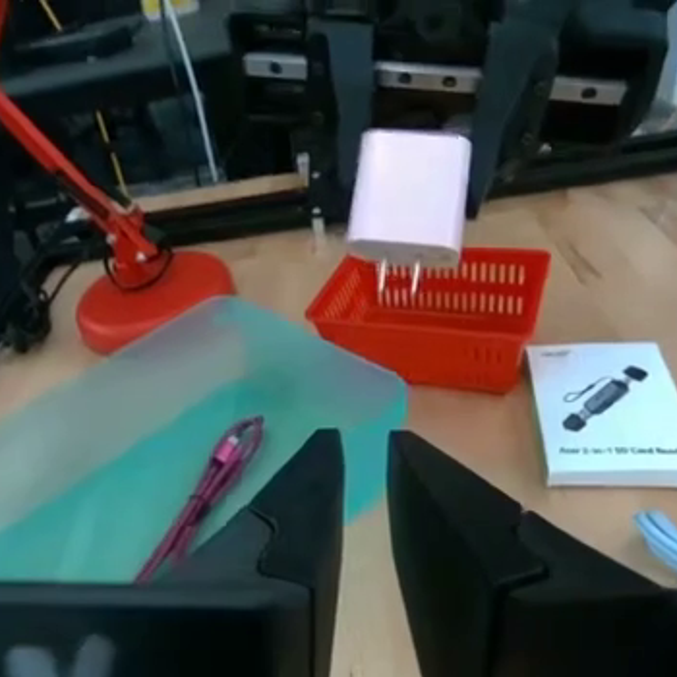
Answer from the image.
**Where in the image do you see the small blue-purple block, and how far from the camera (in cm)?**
I can't see the small blue-purple block here.

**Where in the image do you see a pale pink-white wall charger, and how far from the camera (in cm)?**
column 411, row 194, 22.6 centimeters

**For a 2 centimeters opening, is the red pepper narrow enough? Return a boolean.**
I don't see the red pepper anywhere in the frame.

